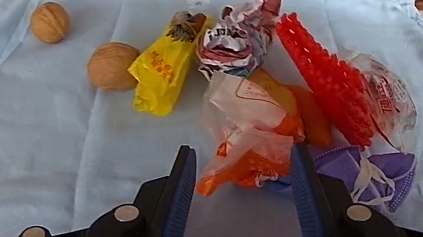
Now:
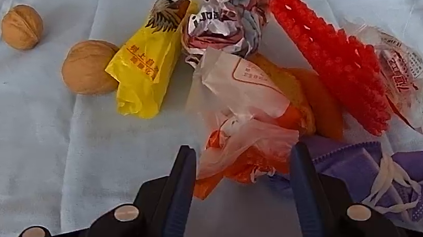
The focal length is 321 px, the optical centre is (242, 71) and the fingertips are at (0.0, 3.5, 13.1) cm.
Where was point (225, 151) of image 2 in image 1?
[229, 156]
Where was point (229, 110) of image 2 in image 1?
[234, 123]
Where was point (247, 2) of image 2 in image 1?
[257, 23]
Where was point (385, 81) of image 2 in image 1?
[371, 102]
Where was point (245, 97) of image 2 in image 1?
[246, 111]
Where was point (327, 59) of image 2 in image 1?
[320, 78]
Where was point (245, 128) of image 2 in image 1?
[246, 136]
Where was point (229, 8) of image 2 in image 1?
[241, 27]
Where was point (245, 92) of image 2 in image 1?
[246, 107]
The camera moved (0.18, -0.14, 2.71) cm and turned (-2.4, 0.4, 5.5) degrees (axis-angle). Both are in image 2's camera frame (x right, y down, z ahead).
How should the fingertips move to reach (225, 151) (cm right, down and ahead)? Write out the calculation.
In image 1: (229, 156)
Lens distortion: small
Corrected for the turn = (229, 156) rotated by (2.4, -0.4, -5.5) degrees = (234, 143)
Parallax in x = 234 - 225 = 9 px, too small to triangulate
Depth ≈ 13.7 cm
Right of the camera = (x - centre x) * depth / focal length = (225 - 242) * 13.7 / 321 = -0.7 cm
Down from the camera = (y - centre y) * depth / focal length = (151 - 71) * 13.7 / 321 = 3.4 cm
Offset = (right, down, depth) - fingertips = (-0.7, 3.4, 13.7) - (0.0, 3.5, 13.1) = (-0.7, -0.1, 0.6) cm
Between the fingers? maybe
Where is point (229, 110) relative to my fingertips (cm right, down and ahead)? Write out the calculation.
In image 1: (234, 123)
Lens distortion: small
Corrected for the turn = (234, 123) rotated by (2.4, -0.4, -5.5) degrees = (236, 110)
Parallax in x = 236 - 229 = 7 px, too small to triangulate
Depth ≈ 13.9 cm
Right of the camera = (x - centre x) * depth / focal length = (229 - 242) * 13.9 / 321 = -0.6 cm
Down from the camera = (y - centre y) * depth / focal length = (110 - 71) * 13.9 / 321 = 1.7 cm
Offset = (right, down, depth) - fingertips = (-0.6, 1.7, 13.9) - (0.0, 3.5, 13.1) = (-0.6, -1.8, 0.8) cm
Between the fingers? maybe
